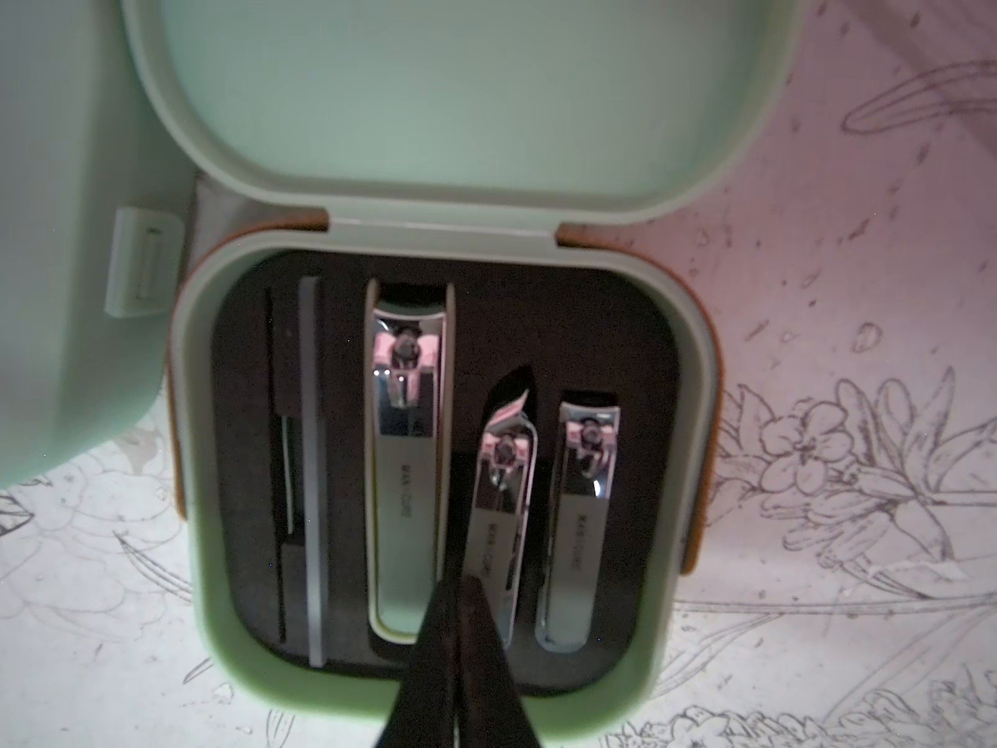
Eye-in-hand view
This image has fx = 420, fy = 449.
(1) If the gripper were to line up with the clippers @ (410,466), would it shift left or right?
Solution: Left
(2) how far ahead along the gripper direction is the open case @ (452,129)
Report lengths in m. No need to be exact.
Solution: About 0.02m
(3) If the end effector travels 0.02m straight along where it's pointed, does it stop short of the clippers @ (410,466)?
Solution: No
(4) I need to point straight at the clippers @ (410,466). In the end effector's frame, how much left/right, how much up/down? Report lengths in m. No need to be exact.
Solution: Left by 0.01m, then up by 0.03m
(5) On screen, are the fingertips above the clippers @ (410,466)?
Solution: No
